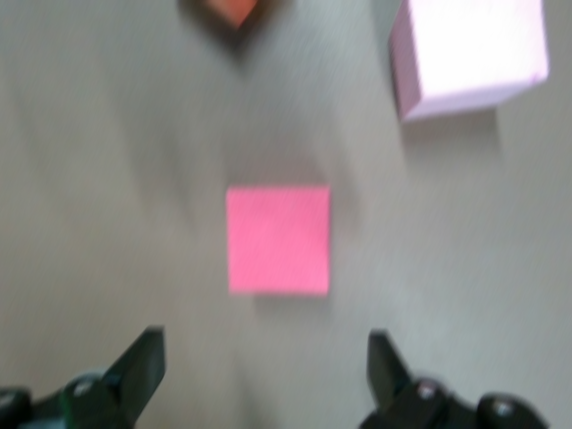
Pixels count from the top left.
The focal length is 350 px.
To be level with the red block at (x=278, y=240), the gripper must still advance 3.9 cm.
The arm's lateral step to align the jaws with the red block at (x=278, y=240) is 0.4 cm to the right.
